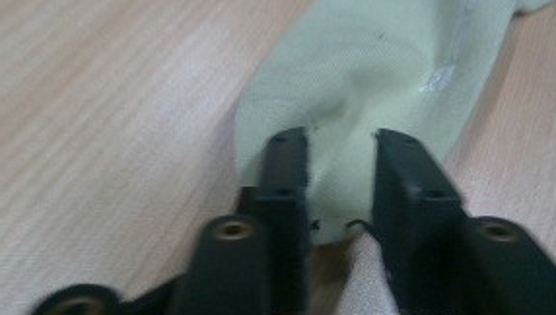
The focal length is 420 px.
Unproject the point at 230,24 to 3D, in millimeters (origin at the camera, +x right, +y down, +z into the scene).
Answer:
(-17, -48, 153)

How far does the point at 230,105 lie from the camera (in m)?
0.136

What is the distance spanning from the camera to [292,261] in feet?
0.250

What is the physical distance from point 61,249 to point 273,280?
0.212 feet

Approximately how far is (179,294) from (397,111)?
9.7 centimetres

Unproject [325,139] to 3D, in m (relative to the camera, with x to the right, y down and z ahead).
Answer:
(0.013, -0.005, 0.110)

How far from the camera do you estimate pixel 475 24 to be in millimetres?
141

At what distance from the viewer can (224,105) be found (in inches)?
5.36

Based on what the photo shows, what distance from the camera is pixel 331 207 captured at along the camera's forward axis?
101mm

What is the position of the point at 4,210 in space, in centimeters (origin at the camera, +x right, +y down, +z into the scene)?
(-7.2, 1.4, 11.5)

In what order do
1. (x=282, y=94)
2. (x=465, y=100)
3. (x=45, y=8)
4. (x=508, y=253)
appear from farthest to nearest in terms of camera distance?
(x=45, y=8) > (x=465, y=100) > (x=282, y=94) > (x=508, y=253)

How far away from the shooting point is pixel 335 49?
0.425 feet

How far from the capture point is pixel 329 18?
0.153 m

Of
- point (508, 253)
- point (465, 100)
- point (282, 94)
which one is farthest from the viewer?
point (465, 100)

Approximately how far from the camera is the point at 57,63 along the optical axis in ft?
0.456

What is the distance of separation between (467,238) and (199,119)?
0.294 ft

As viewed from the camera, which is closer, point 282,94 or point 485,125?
point 282,94

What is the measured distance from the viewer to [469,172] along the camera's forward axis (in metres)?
0.131

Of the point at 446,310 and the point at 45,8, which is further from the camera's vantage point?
the point at 45,8

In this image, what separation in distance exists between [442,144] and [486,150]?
2.9 cm

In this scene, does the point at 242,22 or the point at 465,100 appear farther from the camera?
the point at 242,22

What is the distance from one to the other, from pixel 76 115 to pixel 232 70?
50mm

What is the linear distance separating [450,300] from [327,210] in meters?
0.035
